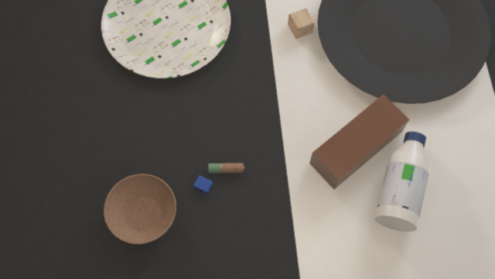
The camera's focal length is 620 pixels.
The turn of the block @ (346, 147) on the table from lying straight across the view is 40°.
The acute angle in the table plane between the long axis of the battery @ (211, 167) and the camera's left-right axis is 1°.
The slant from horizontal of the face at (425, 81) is 16°.
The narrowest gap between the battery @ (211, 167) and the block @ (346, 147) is 9.4 centimetres.
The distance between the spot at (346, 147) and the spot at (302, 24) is 21.5 centimetres.
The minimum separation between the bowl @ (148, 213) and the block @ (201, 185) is 3.8 centimetres.
